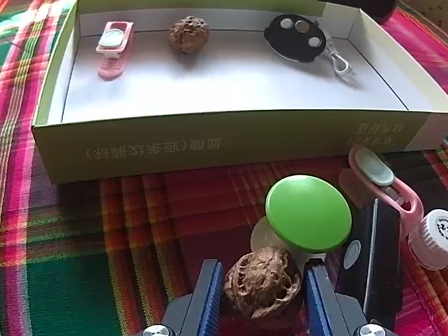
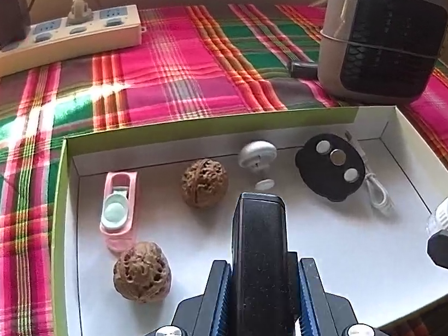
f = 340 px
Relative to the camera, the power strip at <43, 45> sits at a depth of 27.8 cm.
